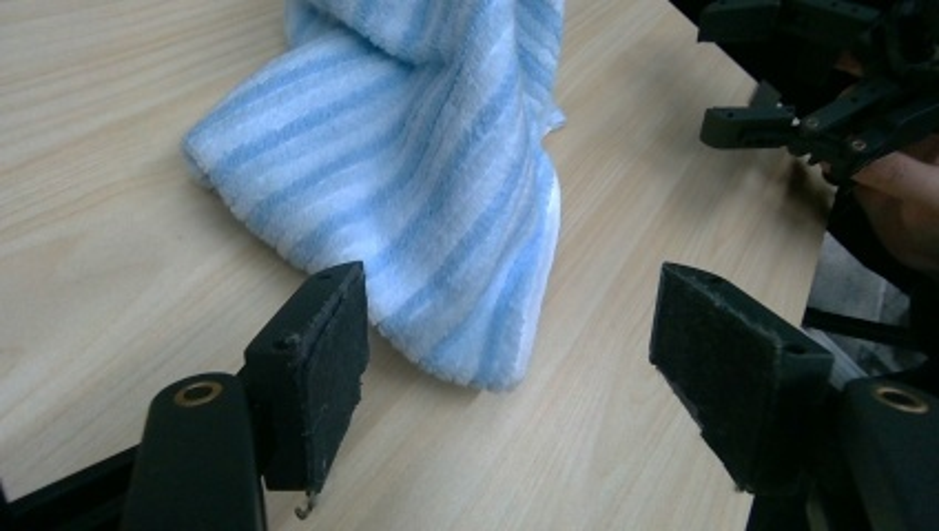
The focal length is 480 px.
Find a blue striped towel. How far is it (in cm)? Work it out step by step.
Position in the image: (370, 155)
Edges: (222, 194), (556, 194)
Span in pixels = 556 - 222 = 334 px
Physical span ≈ 12.4 cm
Distance = focal length * physical span / span in pixels = 480 * 12.4 / 334 = 17.8 cm
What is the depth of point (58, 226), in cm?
15.2
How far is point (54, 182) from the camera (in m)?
0.16
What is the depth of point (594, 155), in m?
0.27
